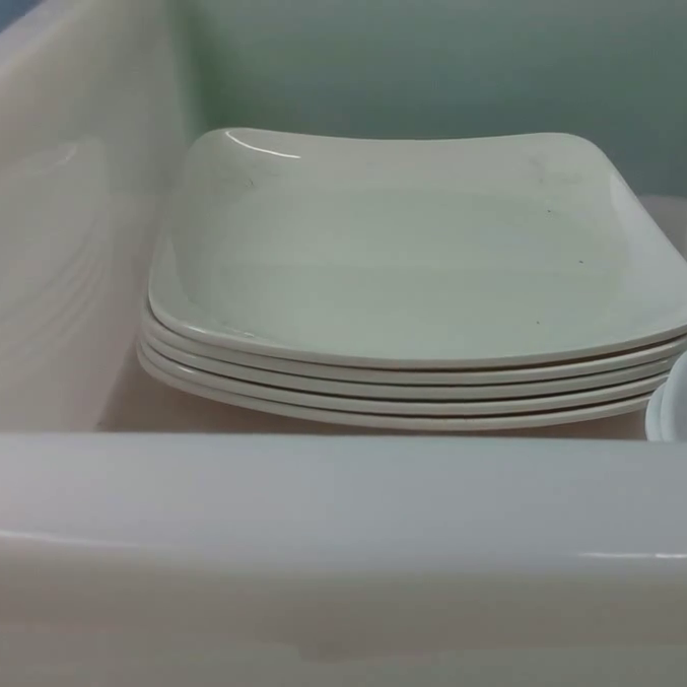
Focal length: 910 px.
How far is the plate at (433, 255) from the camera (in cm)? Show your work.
True size ~ 23.4 cm
Edge pixels: (158, 246), (678, 254)
Apparent size = sqrt((678 - 158)**2 + (254 - 246)**2) = 520 px
Depth = focal length * true size / apparent size = 910 * 23.4 / 520 = 41.0 cm
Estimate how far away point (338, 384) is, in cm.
34.6
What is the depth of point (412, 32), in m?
0.57
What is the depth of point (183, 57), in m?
0.55
